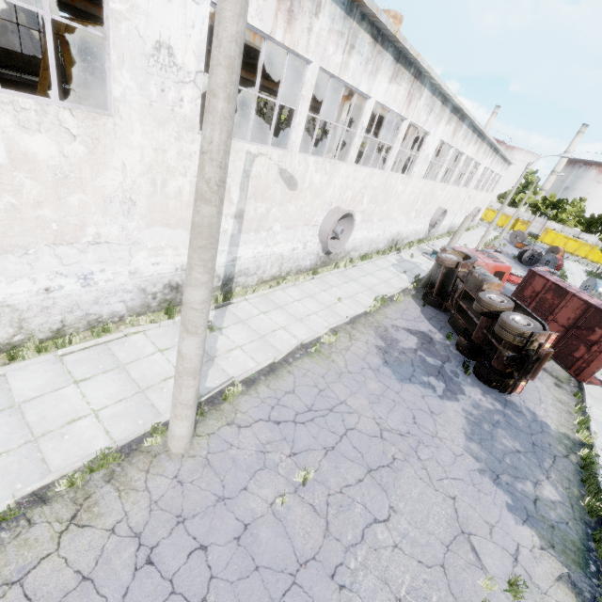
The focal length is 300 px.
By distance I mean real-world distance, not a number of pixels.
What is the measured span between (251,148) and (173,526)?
31.2ft

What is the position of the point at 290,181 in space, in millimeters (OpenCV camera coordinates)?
(-405, -4495, 11281)

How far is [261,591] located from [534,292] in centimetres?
1810

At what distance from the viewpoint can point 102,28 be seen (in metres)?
11.8

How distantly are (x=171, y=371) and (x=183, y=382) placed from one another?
3.08m

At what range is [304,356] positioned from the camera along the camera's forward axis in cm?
988

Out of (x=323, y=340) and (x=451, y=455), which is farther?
(x=323, y=340)

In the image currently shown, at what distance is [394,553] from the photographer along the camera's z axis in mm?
5730

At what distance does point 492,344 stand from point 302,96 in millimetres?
11947

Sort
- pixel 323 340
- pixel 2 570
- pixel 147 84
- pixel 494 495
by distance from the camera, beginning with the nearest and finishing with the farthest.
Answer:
pixel 2 570 < pixel 147 84 < pixel 494 495 < pixel 323 340

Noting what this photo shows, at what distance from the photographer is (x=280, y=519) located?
5688 millimetres

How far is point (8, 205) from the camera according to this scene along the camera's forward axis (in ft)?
19.0

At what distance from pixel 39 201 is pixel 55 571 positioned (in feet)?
21.1

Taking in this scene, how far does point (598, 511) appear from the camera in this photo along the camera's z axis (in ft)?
25.0

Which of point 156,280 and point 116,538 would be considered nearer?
point 116,538

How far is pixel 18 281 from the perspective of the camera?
6.54 metres

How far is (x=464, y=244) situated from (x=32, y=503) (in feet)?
122

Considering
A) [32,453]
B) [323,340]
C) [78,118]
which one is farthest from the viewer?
[323,340]

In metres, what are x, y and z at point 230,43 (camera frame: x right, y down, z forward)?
(-0.69, -2.55, 2.98)

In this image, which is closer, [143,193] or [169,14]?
[169,14]

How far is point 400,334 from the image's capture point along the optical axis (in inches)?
507

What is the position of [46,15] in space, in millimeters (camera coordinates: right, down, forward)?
(-4269, -4790, 5051)

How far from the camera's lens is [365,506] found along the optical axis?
6328 mm
